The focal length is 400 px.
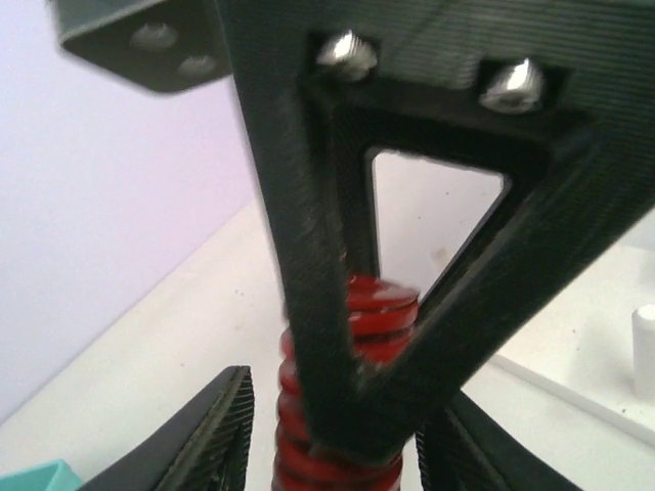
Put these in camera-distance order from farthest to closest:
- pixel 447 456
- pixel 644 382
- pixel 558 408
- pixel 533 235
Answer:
1. pixel 558 408
2. pixel 644 382
3. pixel 447 456
4. pixel 533 235

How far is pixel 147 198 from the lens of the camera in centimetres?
56.6

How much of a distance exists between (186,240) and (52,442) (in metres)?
0.30

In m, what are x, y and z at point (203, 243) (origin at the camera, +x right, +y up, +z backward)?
(-0.192, 0.009, -0.629)

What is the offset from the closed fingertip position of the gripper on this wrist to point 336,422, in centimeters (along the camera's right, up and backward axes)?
(0.1, 0.5, 2.9)

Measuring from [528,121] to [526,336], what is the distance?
0.766 feet

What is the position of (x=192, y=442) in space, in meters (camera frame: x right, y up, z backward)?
(-0.022, -0.031, -0.065)

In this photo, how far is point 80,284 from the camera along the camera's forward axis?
0.52 meters

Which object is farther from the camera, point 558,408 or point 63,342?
point 63,342

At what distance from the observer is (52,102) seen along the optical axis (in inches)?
18.70

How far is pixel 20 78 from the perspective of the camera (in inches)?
17.75

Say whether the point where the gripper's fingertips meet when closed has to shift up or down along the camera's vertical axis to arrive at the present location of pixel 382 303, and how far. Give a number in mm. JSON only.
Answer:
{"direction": "up", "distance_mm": 25}

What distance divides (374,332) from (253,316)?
0.36 meters

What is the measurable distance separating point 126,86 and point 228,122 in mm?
158

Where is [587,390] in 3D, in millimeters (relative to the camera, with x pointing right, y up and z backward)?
(137, -73, -207)

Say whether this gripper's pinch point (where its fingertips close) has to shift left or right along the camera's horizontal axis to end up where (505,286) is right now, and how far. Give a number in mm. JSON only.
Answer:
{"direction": "right", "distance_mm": 22}

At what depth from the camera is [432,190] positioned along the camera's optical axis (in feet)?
1.48

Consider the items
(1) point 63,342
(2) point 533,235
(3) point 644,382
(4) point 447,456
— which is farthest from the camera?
(1) point 63,342

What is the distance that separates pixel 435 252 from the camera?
0.37 metres

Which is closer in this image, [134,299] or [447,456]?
[447,456]

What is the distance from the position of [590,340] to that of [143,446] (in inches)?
9.63

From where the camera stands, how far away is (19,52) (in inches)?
17.57

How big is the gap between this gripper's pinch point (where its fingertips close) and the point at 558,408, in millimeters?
184

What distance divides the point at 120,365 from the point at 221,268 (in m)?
0.17

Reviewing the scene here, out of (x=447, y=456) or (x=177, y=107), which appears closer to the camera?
(x=447, y=456)

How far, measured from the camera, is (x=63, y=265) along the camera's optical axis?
502 millimetres

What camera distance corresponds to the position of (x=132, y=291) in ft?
1.86
